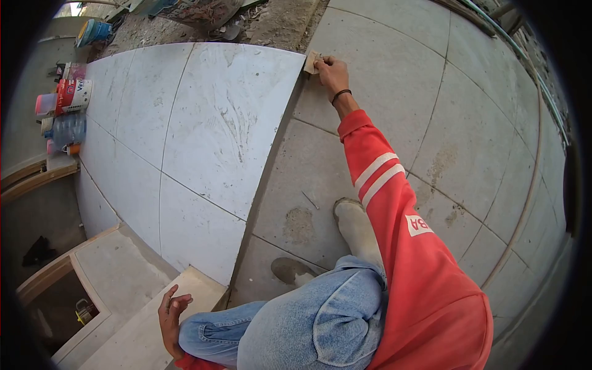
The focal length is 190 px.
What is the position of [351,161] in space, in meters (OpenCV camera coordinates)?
(0.118, -0.054, 0.348)

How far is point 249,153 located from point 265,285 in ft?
1.715

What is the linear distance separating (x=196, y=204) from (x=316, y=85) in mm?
542

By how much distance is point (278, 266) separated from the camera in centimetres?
58.9

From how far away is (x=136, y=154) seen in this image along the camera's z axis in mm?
662

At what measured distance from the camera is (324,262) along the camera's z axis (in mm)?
599

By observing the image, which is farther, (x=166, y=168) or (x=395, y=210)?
(x=166, y=168)

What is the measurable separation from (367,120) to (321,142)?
0.178 meters

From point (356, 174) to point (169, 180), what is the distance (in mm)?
653

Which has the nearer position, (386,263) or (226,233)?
(386,263)

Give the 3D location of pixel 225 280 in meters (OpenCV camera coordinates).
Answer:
(-0.262, 0.367, 0.677)

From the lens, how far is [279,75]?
42.1cm

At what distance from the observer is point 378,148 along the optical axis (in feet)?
1.038

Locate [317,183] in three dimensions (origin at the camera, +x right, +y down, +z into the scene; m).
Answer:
(0.078, -0.018, 0.529)

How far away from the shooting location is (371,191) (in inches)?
12.48

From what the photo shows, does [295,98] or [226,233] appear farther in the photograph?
[226,233]

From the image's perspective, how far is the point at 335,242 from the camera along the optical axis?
1.857ft

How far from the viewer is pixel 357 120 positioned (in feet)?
1.090

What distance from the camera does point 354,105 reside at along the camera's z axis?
339 mm

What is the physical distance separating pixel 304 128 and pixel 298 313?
0.452 meters

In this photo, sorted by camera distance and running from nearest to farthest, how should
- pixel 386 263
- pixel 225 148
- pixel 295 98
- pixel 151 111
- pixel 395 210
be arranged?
pixel 386 263, pixel 395 210, pixel 295 98, pixel 225 148, pixel 151 111

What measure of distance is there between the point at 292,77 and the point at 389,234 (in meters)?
0.411

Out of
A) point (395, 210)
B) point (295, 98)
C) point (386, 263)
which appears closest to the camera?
point (386, 263)
